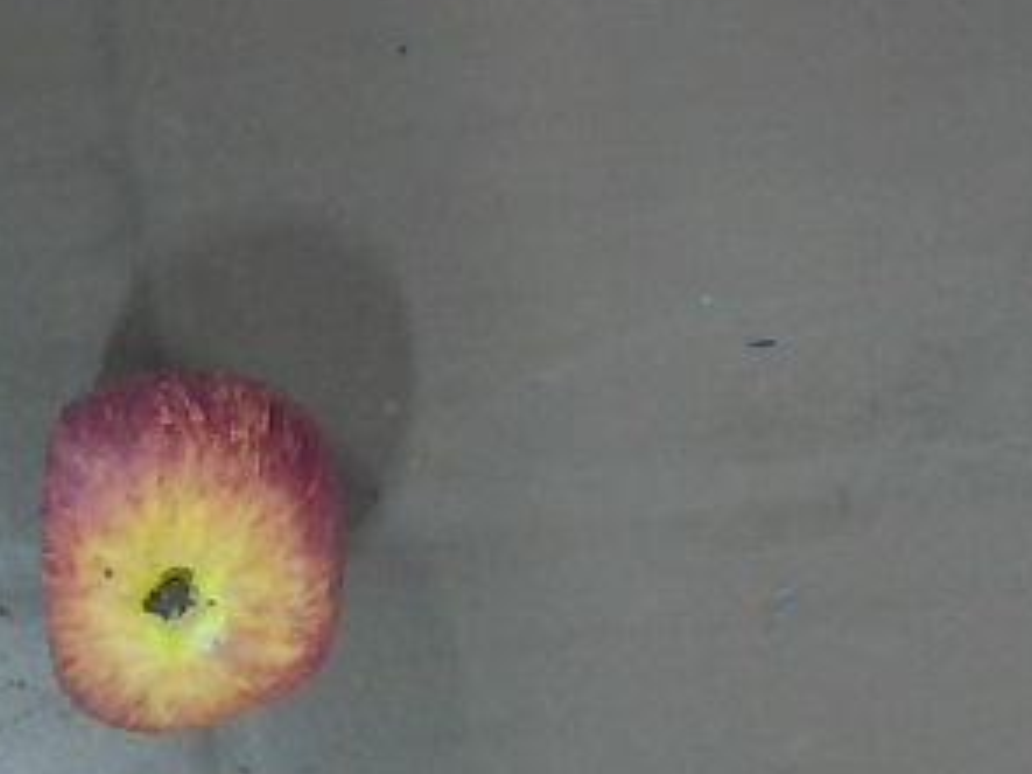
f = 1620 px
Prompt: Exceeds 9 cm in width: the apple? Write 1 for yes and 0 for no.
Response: 0

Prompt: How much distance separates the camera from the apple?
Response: Approx. 30.2 cm.

